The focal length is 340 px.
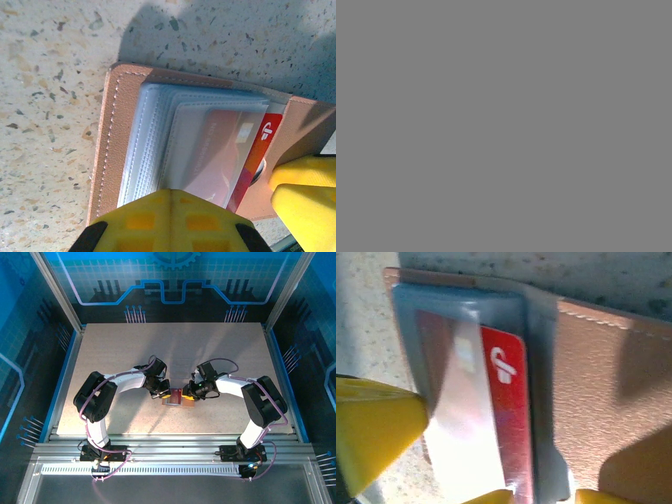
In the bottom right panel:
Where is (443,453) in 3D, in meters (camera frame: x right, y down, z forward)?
(-0.026, 0.033, 0.150)

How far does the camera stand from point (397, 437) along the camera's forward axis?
13.2 centimetres

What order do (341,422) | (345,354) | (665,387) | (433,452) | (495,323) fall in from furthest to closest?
(345,354) → (433,452) → (341,422) → (495,323) → (665,387)

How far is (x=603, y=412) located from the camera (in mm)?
77

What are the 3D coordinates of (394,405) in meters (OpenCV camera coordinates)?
(-0.041, 0.010, 0.131)

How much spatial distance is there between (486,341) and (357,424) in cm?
5.7

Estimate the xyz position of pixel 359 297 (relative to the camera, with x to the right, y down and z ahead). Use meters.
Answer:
(-0.079, -0.044, 0.195)

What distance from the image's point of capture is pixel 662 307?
2.81 inches

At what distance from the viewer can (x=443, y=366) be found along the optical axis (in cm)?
12.0

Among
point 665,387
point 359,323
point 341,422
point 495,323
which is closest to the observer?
point 665,387

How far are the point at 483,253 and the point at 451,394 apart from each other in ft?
0.161

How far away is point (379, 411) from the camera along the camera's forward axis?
126 millimetres

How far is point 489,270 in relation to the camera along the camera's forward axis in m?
0.109

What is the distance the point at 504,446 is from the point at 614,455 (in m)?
0.040

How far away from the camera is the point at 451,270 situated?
124mm

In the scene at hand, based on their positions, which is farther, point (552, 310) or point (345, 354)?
point (345, 354)

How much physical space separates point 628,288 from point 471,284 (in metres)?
0.058

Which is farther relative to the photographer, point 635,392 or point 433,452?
point 433,452

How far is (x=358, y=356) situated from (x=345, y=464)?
135 millimetres

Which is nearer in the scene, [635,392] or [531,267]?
[635,392]

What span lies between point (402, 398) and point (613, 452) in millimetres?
87

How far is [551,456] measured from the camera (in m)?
0.099

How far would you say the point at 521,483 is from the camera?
109 millimetres
